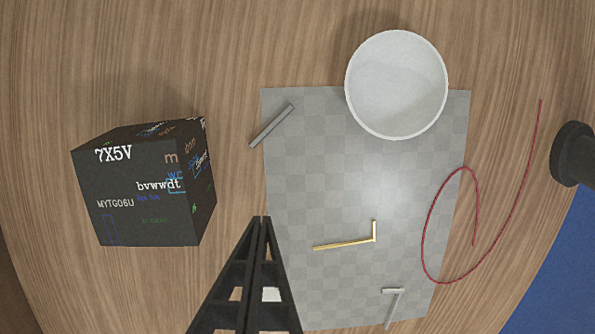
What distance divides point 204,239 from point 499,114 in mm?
355

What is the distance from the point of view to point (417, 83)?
26.7 centimetres

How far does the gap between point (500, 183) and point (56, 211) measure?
0.55m

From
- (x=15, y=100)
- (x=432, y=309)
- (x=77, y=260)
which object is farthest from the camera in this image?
(x=432, y=309)

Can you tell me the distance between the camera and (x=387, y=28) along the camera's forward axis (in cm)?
25.5

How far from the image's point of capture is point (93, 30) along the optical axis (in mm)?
239

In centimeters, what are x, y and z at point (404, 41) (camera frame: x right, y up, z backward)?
(9.3, 10.9, -24.2)

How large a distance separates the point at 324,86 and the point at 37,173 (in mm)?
355

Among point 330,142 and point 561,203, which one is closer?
point 330,142

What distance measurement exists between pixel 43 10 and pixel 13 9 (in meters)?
0.06

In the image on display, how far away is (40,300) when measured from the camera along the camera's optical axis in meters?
0.36

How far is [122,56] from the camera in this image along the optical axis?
25.1 cm

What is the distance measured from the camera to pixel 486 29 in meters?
0.25

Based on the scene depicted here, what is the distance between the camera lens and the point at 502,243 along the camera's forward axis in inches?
13.72

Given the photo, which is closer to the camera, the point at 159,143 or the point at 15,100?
the point at 159,143

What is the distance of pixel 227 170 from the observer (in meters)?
0.30

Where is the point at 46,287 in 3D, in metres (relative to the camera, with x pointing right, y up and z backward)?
(-0.398, -0.191, -0.350)
